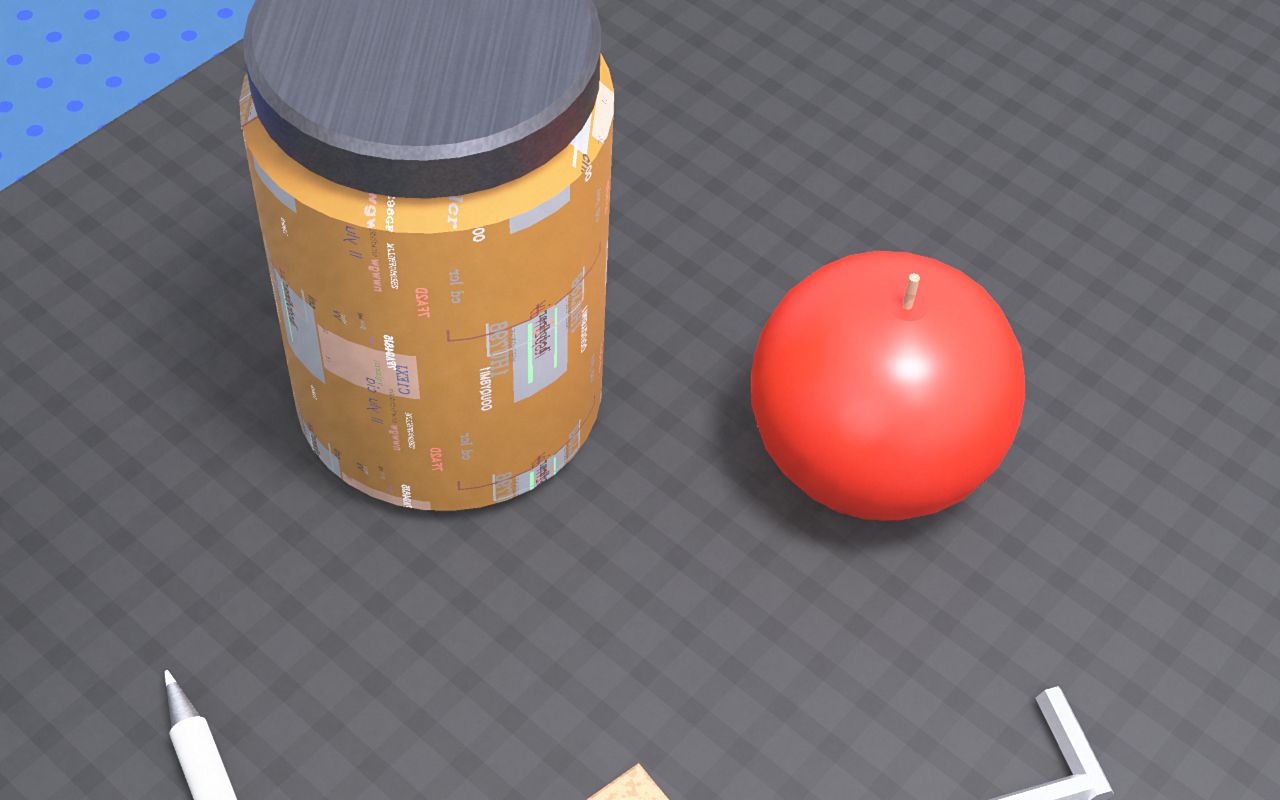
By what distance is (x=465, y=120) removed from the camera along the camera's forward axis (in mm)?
350

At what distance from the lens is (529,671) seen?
0.421 meters

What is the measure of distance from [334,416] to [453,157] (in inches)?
3.95

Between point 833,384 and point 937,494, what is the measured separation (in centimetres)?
3.9

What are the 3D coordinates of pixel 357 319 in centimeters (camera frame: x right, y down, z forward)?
(-6.3, -1.8, 38.4)

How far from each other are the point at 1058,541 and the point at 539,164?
7.14 inches

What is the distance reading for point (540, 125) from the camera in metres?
0.352

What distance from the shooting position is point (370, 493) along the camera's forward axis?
442 millimetres

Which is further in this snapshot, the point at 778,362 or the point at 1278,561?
the point at 1278,561

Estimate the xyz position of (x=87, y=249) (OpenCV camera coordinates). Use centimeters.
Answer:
(-16.0, -4.3, 49.7)

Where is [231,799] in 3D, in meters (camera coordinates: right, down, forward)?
(-0.093, 0.091, 0.390)

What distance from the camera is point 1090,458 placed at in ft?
1.535

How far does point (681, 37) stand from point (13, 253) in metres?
0.219

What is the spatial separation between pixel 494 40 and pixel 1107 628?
8.39 inches

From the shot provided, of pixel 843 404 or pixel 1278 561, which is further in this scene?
pixel 1278 561

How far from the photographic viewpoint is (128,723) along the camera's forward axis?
16.08 inches

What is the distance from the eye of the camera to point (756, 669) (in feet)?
1.393

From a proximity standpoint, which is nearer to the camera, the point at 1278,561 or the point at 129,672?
the point at 129,672

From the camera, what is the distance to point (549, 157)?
1.185ft

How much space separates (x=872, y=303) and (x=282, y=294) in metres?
0.140

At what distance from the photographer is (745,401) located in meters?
0.474
